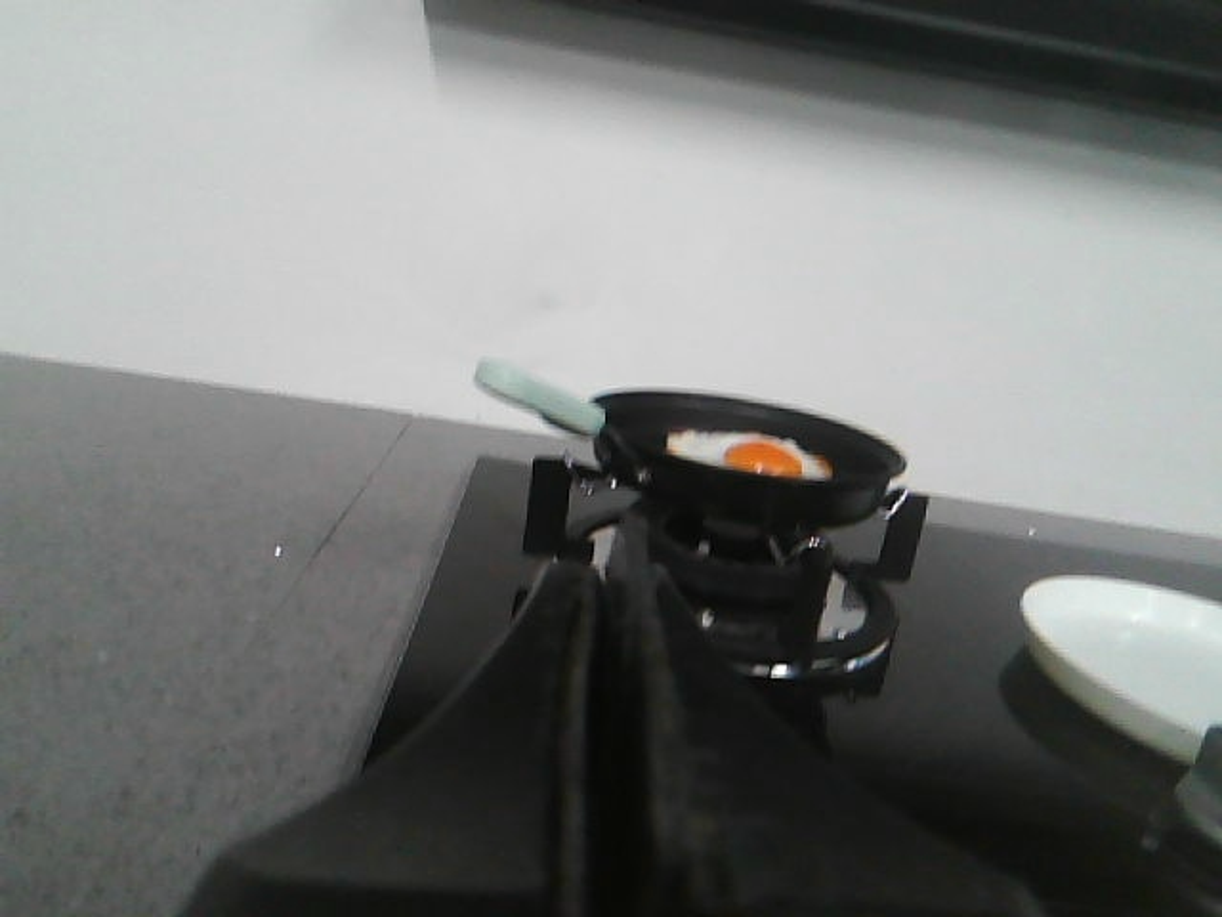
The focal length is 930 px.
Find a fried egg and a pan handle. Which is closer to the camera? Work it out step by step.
Fried egg: pixel (747, 453), depth: about 47.8 cm
Pan handle: pixel (539, 398), depth: about 38.6 cm
Compare the depths: 38.6 < 47.8
Answer: pan handle
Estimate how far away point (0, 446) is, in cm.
55.3
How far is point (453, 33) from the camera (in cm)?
66.8
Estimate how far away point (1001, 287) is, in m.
0.739
